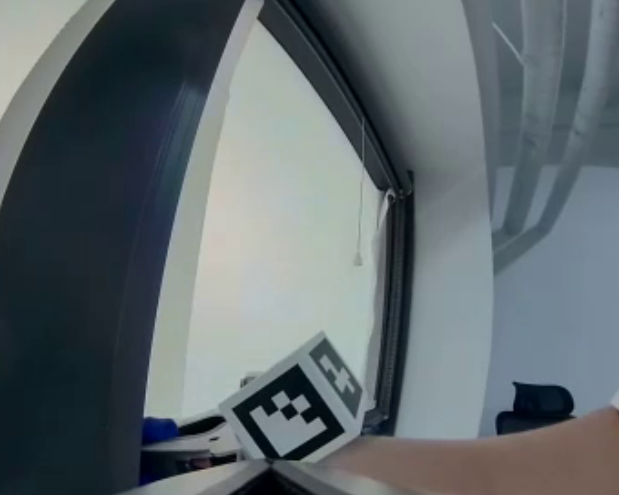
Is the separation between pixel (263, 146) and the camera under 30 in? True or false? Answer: True
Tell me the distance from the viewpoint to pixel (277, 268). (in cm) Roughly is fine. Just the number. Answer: 46
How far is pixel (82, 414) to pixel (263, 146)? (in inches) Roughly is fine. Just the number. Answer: 17
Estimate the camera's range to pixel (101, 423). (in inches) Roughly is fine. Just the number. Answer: 4
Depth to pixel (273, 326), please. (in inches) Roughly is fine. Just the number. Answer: 17
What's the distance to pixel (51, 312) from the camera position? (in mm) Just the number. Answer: 103
